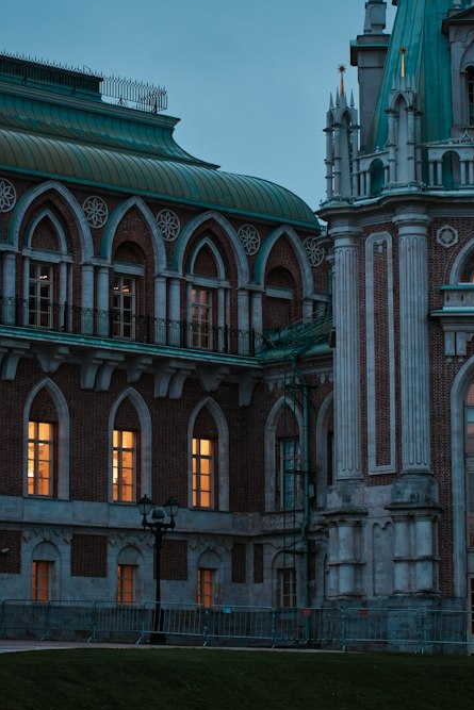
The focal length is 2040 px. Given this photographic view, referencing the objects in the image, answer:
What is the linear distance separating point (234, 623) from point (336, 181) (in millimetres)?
13231

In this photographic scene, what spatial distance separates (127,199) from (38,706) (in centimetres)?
3319

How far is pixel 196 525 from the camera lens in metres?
66.2

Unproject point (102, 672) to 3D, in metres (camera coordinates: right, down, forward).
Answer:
(-2.48, 5.86, 37.93)

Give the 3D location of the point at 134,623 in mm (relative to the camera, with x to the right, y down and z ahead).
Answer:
(-2795, 7336, 56089)

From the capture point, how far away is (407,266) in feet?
190

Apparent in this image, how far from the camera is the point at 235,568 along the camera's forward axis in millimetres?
67275

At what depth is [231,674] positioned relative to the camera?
40.1 m

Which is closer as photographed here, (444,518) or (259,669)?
(259,669)

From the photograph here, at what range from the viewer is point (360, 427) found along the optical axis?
58629 millimetres

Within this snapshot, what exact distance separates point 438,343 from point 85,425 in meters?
12.3

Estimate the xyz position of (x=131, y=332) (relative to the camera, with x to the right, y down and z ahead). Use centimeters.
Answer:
(-340, -72, 6574)

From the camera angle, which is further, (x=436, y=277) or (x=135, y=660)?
(x=436, y=277)

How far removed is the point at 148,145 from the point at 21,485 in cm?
1582

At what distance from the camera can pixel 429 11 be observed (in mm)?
61193

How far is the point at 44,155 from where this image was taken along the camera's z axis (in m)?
63.8

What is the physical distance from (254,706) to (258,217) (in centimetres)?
3343

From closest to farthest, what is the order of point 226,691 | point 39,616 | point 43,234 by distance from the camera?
1. point 226,691
2. point 39,616
3. point 43,234

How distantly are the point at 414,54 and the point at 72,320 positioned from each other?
13.5 m

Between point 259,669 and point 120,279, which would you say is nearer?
point 259,669

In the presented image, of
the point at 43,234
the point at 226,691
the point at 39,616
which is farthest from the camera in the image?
the point at 43,234

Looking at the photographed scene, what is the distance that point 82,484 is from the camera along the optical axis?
63.3m

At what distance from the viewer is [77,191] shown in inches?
2531
